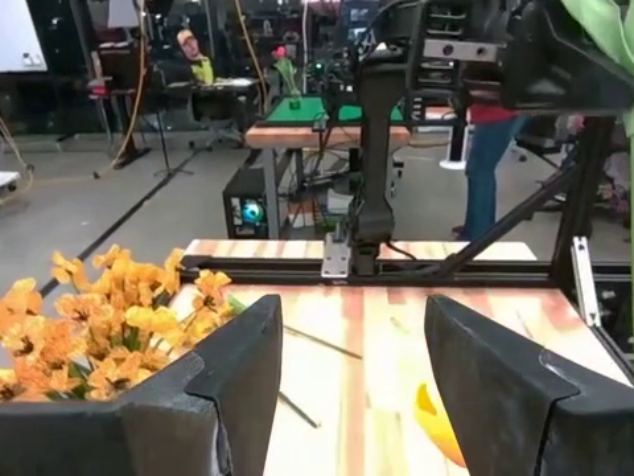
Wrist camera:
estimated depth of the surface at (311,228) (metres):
2.39
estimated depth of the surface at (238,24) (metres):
4.47
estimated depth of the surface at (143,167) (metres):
4.40
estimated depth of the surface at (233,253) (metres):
0.95
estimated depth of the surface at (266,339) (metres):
0.08
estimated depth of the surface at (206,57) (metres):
4.37
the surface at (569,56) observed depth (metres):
0.23
